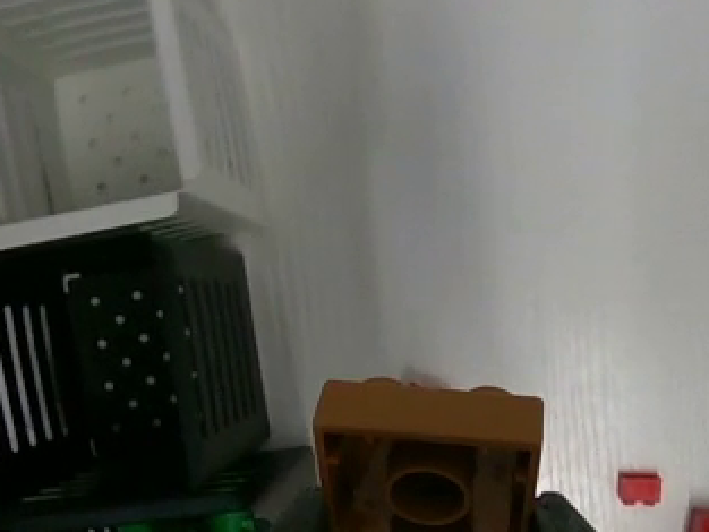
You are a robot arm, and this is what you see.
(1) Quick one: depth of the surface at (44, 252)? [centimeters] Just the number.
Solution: 34.7
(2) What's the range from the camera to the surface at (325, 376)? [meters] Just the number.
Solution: 0.357
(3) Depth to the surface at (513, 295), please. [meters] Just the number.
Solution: 0.349
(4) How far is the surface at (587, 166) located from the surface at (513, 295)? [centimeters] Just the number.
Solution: 5.8
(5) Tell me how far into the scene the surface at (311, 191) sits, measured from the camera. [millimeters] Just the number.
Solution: 360
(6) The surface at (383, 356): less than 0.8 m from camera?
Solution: yes
